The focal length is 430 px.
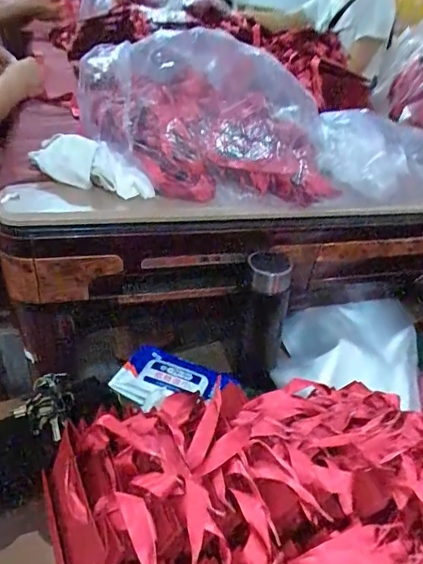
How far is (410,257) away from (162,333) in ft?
1.316

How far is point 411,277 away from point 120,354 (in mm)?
491

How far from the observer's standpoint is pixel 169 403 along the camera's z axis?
0.459 metres

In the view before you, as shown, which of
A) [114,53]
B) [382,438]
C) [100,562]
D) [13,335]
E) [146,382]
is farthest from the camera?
[13,335]

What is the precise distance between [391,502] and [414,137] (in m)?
0.465

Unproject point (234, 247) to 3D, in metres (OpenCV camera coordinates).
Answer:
(0.031, -0.045, 0.573)

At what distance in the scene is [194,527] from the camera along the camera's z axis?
1.181 ft

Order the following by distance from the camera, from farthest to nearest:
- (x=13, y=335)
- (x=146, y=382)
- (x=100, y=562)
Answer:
(x=13, y=335) > (x=146, y=382) > (x=100, y=562)

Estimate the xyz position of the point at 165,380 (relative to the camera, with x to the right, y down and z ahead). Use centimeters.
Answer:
(-6.7, 14.2, 62.8)

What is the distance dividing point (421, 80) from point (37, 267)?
2.603 ft

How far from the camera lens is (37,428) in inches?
21.54

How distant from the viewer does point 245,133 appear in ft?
1.691

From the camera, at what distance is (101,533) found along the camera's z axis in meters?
0.369

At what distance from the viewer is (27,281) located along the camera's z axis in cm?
54.6

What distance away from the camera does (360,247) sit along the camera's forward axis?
625mm

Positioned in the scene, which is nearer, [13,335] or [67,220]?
[67,220]

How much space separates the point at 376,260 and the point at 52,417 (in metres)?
0.504

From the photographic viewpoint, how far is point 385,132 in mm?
627

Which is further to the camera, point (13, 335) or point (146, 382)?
point (13, 335)

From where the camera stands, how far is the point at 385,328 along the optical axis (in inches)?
28.94

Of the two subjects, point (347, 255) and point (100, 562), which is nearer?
point (100, 562)

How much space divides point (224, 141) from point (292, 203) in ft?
0.401

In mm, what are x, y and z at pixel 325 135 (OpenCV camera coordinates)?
(148, -190, 565)
